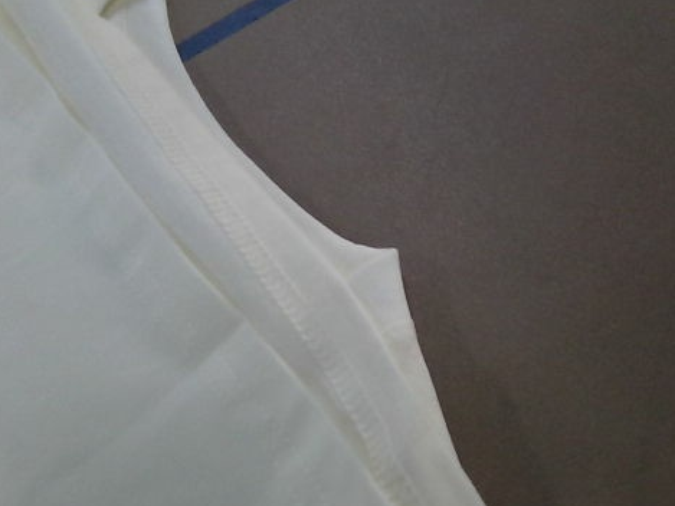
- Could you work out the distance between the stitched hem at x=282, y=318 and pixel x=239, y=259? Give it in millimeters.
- 25 mm
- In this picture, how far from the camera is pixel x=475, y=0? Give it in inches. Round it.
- 9 in
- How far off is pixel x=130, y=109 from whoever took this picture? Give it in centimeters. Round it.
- 23 cm
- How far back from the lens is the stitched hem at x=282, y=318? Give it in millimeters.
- 185 mm
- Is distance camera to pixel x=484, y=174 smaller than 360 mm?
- yes
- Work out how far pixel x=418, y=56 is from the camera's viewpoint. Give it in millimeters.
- 231 mm
